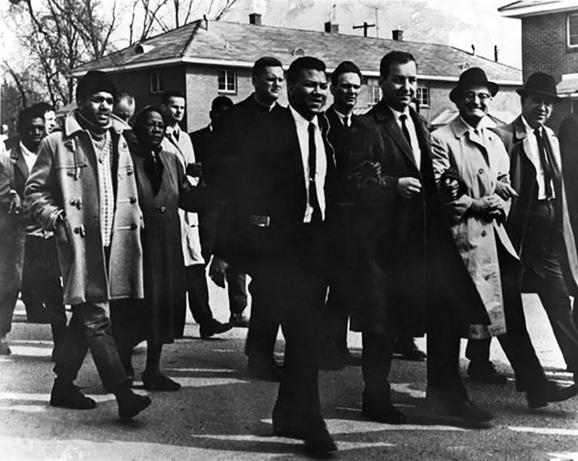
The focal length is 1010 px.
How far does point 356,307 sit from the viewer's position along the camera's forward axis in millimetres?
5281

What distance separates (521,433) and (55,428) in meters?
2.35

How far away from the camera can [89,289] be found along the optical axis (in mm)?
4875

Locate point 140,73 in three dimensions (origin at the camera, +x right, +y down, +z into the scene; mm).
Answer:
(-773, -818, 5250)

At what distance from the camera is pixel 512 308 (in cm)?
568

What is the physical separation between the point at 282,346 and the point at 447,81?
5.68ft

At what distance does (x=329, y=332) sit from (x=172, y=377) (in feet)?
2.87

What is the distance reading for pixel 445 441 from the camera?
16.6 feet

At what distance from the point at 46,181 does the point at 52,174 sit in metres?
0.05

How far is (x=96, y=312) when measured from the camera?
16.1ft

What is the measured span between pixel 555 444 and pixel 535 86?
203cm

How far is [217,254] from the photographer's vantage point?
5.19 m

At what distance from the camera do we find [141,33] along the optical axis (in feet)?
17.6

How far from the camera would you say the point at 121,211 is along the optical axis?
16.4 feet

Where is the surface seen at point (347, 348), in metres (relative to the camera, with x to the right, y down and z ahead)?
(0.33, 0.67, 5.75)

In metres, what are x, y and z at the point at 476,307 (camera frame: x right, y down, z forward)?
(1.01, 0.41, 5.45)

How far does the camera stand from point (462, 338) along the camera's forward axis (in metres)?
5.70

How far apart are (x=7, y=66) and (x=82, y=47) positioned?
1.31 ft
